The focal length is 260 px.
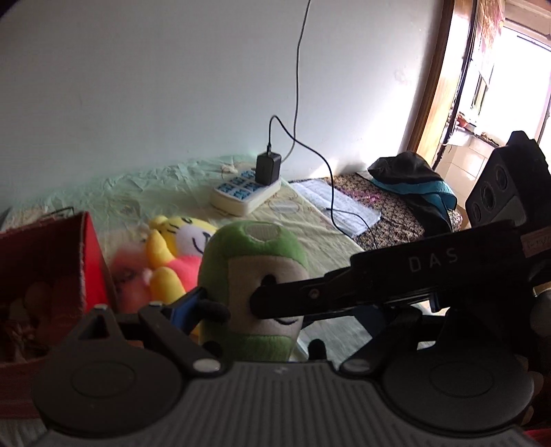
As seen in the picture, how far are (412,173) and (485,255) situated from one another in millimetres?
1054

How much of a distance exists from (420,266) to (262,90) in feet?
2.42

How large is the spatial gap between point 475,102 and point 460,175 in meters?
0.78

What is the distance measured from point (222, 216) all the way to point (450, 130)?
153.3 centimetres

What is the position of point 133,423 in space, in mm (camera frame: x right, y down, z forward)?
(-31, 40, 34)

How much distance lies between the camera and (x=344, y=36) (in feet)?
2.24

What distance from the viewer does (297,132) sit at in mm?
839

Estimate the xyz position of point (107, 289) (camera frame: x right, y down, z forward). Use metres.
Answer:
(-0.223, 0.077, 0.262)

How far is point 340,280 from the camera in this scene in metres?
0.11

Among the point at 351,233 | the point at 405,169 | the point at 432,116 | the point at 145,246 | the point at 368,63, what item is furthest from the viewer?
the point at 432,116

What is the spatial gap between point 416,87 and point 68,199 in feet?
4.83

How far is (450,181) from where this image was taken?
2.24m

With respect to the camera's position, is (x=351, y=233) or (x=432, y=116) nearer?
(x=351, y=233)

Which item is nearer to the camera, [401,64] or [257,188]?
[257,188]

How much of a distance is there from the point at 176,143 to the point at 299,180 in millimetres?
498

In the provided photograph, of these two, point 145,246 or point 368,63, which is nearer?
point 145,246

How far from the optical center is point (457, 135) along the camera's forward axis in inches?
60.51

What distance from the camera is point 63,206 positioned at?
43.4 centimetres

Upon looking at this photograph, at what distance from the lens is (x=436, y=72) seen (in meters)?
0.98

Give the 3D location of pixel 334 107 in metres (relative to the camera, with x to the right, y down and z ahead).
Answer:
(0.184, -0.448, 0.857)

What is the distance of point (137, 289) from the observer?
0.846 ft

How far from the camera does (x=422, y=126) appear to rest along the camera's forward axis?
1160mm

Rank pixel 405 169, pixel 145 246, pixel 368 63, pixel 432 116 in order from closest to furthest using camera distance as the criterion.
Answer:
pixel 145 246, pixel 368 63, pixel 405 169, pixel 432 116
